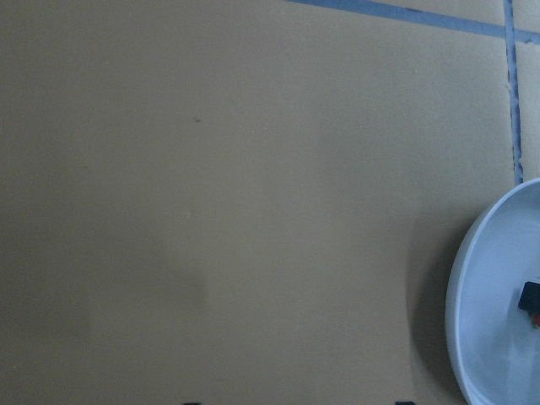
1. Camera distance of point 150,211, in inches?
8.3 in.
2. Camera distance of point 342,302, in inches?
9.9 in.
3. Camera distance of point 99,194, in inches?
8.0 in.
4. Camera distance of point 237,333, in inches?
8.9 in.
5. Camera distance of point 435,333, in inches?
10.9 in.
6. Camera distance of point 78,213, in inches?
7.8 in.
